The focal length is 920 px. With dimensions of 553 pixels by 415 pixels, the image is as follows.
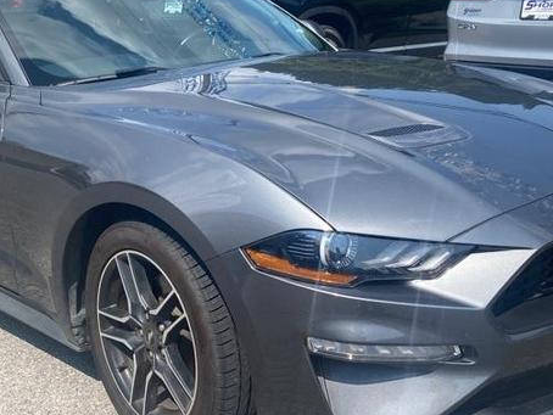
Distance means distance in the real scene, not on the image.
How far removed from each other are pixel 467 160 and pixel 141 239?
0.96m

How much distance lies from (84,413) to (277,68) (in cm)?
148

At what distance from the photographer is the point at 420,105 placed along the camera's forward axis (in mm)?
3071

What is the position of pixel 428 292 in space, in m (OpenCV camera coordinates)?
(0.37, 0.21, 2.29)

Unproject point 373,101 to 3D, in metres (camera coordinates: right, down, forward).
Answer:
(0.32, -0.35, 3.08)

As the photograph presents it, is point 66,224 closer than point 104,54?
Yes

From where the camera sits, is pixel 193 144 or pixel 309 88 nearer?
pixel 193 144

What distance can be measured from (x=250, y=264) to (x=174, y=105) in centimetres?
81

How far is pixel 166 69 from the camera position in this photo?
3541 mm

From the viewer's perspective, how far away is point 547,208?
8.15ft

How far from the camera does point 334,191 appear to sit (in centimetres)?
243

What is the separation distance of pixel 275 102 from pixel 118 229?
0.67 meters

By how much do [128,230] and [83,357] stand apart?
1088 millimetres

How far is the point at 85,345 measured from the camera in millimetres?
3154

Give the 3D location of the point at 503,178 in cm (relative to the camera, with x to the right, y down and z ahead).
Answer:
(62, -8, 257)

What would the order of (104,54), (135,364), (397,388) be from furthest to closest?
(104,54) > (135,364) > (397,388)

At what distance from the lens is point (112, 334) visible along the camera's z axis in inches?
117

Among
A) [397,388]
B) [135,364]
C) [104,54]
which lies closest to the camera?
[397,388]

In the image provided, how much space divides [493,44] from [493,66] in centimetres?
15

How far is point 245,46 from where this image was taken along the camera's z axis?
394 cm

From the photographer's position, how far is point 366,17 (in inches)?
370

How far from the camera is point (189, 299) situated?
2.56m

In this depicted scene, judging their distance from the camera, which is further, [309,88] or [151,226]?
[309,88]
